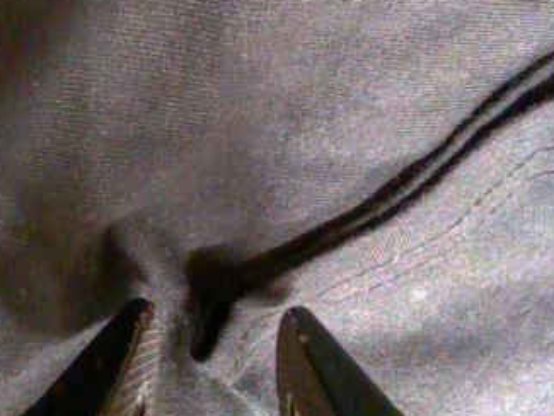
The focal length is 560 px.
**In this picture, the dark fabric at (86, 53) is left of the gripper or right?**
Hmm, left.

